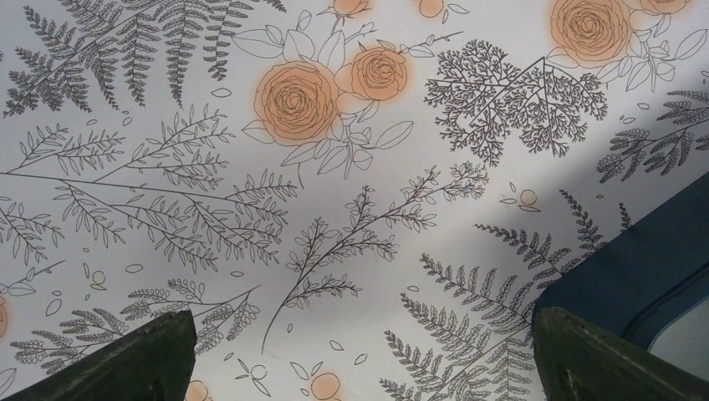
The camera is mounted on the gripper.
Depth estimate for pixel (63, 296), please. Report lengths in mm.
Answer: Pixel (63, 296) has a depth from the camera of 162 mm.
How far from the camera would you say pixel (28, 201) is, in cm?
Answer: From where the picture was taken, pixel (28, 201) is about 16.6 cm away.
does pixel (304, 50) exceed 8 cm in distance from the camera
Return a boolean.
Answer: True
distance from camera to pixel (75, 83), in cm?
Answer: From the viewpoint of this photo, pixel (75, 83) is 17.1 cm away.
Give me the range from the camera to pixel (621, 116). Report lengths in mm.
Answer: The z-distance from the camera to pixel (621, 116) is 169 mm.
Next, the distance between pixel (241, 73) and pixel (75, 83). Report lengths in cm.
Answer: A string stretched from pixel (241, 73) to pixel (75, 83) would measure 7.9 cm.
